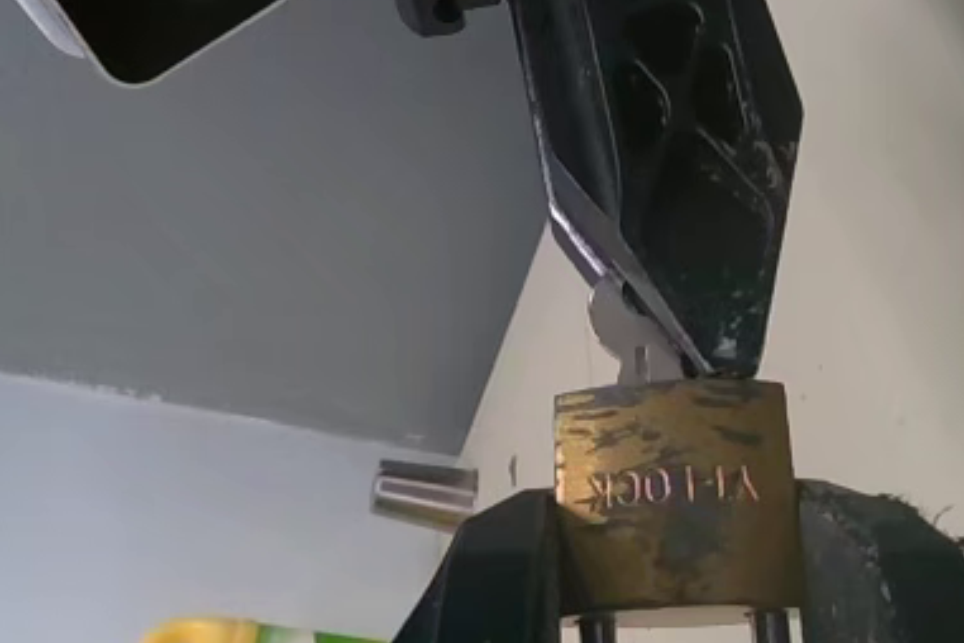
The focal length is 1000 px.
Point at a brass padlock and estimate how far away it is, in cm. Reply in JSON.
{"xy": [671, 487], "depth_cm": 9.6}
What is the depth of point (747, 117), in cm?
10.6
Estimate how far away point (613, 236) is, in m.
0.105
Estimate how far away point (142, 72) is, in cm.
14.1
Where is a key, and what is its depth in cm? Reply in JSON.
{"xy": [633, 343], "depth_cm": 11.3}
